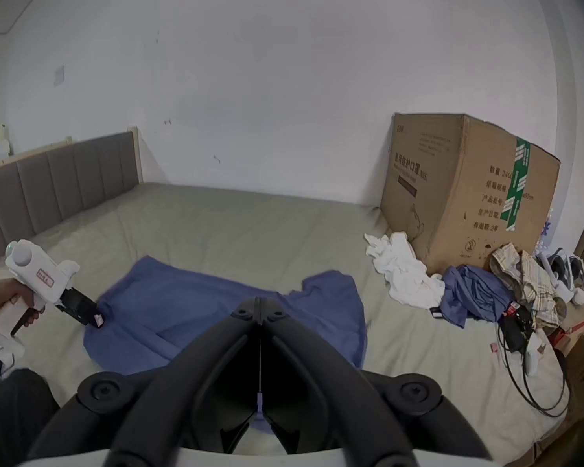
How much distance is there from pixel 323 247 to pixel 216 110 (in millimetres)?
904

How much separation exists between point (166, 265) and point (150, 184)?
3.141ft

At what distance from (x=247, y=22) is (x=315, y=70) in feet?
1.494

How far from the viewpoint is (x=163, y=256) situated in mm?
603

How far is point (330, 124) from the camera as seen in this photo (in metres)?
1.012

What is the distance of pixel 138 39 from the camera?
798 mm

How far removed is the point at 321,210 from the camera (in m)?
1.045

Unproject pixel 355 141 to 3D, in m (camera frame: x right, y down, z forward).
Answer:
(0.331, -0.452, 1.038)

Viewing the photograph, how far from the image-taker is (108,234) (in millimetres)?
653

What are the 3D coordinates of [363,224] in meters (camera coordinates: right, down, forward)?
(0.315, -0.036, 0.951)

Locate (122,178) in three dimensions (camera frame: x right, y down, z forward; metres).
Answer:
(-1.022, -0.315, 1.064)

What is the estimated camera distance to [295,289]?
1.849 feet

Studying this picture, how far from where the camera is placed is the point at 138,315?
0.403m

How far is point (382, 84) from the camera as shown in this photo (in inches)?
34.60

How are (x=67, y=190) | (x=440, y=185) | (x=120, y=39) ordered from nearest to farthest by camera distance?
(x=440, y=185) < (x=67, y=190) < (x=120, y=39)

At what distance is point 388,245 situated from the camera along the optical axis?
28.83 inches

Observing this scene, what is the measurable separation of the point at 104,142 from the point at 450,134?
1.537m

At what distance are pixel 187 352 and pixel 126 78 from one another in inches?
66.79

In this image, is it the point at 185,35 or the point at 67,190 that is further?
the point at 185,35

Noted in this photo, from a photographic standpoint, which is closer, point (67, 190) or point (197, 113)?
point (67, 190)

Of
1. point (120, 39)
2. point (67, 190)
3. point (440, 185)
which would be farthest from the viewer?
point (120, 39)

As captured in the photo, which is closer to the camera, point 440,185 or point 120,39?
point 440,185

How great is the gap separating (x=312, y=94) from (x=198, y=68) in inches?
25.54
